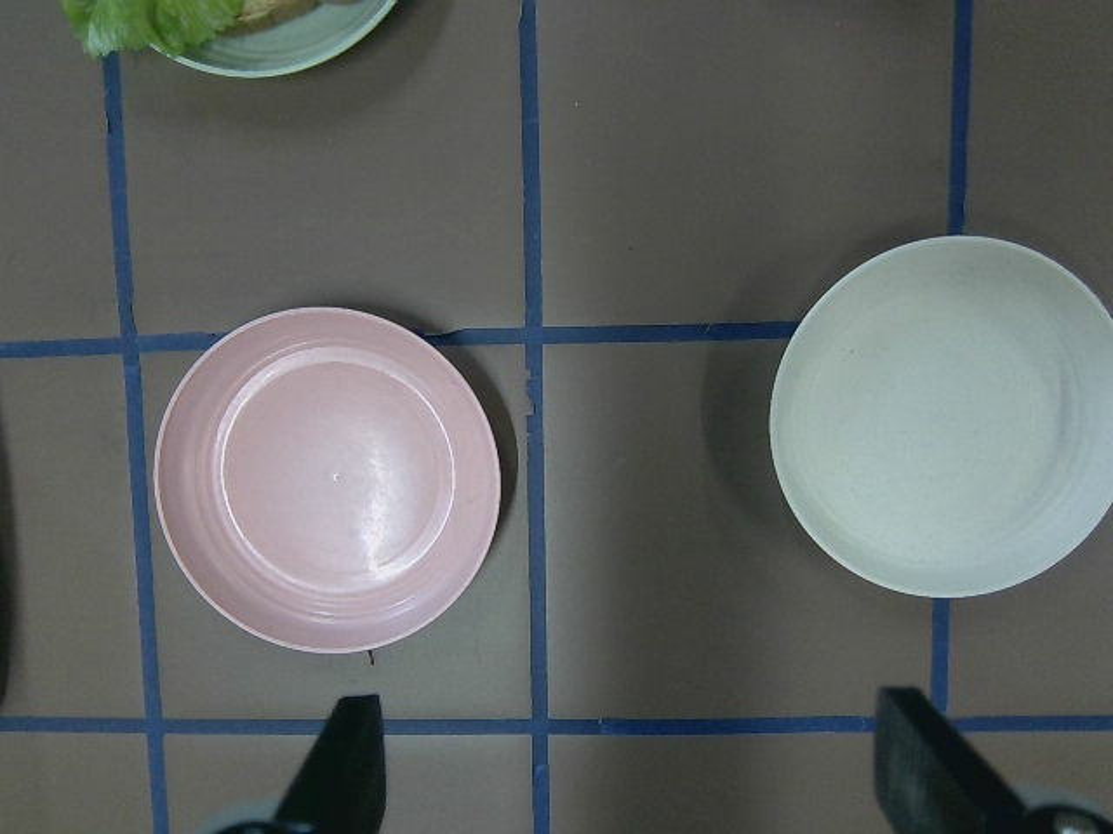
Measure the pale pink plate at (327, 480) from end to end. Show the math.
True size ≈ 20.2 cm
Opposite edges: (153, 481), (499, 481)
Apparent size = 499 - 153 = 346 px
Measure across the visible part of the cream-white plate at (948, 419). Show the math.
True size ≈ 20.1 cm
Opposite edges: (940, 237), (940, 598)
Apparent size = 598 - 237 = 361 px
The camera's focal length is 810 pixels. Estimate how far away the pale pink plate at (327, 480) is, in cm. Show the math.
Depth = focal length · true size / apparent size = 810 · 20.2 / 346 = 47.3 cm
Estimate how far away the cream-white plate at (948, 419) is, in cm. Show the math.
Depth = focal length · true size / apparent size = 810 · 20.1 / 361 = 45.1 cm
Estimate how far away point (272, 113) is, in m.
0.468
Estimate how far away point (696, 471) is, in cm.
48.1
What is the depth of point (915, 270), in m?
0.443
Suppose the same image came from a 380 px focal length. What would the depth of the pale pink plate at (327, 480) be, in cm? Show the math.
Depth = focal length · true size / apparent size = 380 · 20.2 / 346 = 22.2 cm
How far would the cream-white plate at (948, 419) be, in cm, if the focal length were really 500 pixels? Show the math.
Depth = focal length · true size / apparent size = 500 · 20.1 / 361 = 27.8 cm
